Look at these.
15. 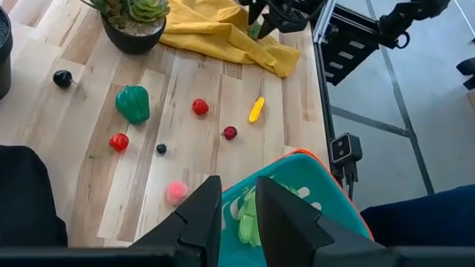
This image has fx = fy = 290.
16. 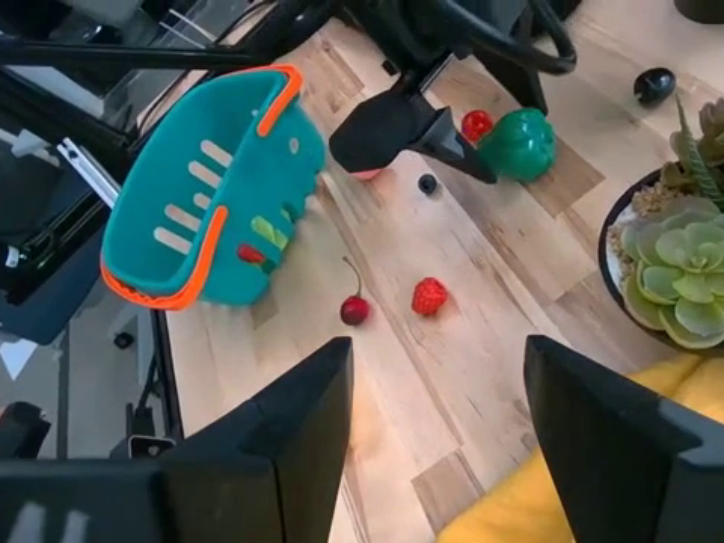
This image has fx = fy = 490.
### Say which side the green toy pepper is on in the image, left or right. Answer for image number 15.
Left.

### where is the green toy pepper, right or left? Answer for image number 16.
Right.

